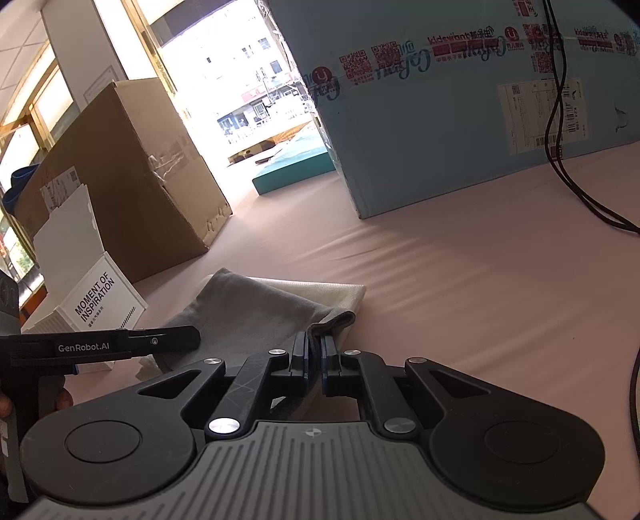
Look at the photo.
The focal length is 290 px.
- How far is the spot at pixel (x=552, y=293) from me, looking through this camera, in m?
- Close to 0.136 metres.
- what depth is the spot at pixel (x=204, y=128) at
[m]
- The spot at pixel (x=204, y=128) sits about 2.968 metres away.
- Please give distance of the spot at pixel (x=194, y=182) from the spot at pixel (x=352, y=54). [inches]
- approx 12.1 inches
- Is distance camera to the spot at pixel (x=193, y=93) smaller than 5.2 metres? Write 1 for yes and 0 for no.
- 1
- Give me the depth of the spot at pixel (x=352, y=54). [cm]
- It's about 20.8 centimetres away.
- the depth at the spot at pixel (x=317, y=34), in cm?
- Maybe 19.9 centimetres.
